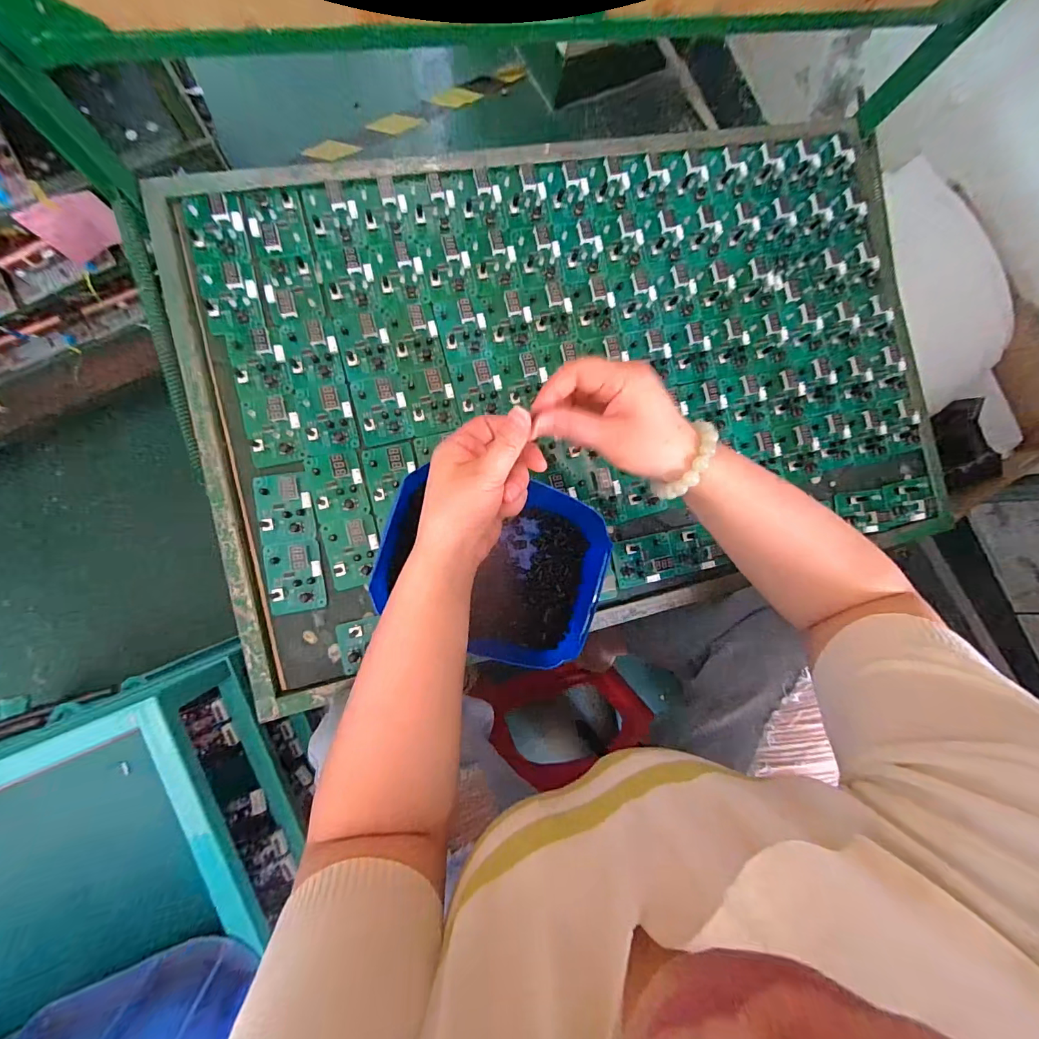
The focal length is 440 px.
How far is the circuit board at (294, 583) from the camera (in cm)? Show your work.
Edge pixels: (287, 543), (299, 613)
Real size: about 7.1 cm
Apparent size = sqrt((299 - 287)^2 + (613 - 543)^2) = 71 px
Depth = focal length * real size / apparent size = 440 * 7.1 / 71 = 44.0 cm
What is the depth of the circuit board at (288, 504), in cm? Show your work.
Edge pixels: (279, 474), (289, 542)
Real size: about 7.0 cm
Apparent size = sqrt((289 - 279)^2 + (542 - 474)^2) = 69 px
Depth = focal length * real size / apparent size = 440 * 7.0 / 69 = 44.6 cm
